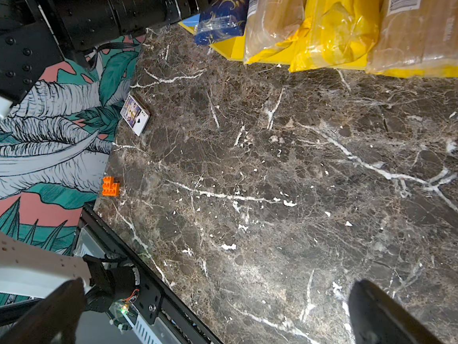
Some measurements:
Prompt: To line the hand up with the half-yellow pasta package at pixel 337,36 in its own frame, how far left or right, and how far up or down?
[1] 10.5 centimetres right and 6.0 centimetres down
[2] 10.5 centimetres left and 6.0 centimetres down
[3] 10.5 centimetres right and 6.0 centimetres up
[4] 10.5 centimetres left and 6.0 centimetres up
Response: [3]

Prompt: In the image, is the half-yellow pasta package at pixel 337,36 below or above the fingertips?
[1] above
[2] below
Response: [1]

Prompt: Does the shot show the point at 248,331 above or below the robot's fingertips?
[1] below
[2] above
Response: [1]

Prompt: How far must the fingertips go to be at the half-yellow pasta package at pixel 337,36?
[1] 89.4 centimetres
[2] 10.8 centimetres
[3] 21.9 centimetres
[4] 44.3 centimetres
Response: [3]

